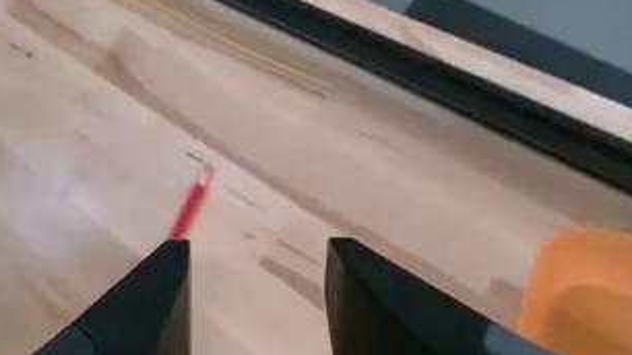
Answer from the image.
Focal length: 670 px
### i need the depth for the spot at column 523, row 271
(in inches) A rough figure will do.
about 15 in

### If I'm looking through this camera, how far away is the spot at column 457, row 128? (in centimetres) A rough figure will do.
about 42 cm

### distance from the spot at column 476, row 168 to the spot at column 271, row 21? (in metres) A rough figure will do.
about 0.17 m

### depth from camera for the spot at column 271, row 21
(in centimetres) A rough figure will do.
about 47 cm

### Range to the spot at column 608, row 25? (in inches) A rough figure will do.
about 53 in

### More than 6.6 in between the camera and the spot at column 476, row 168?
yep

